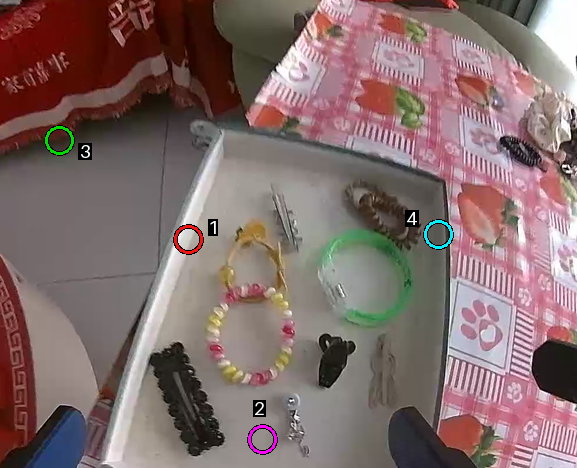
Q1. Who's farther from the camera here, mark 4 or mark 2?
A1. mark 4

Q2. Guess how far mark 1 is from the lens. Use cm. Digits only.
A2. 28.8

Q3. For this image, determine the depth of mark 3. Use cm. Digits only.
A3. 104.1

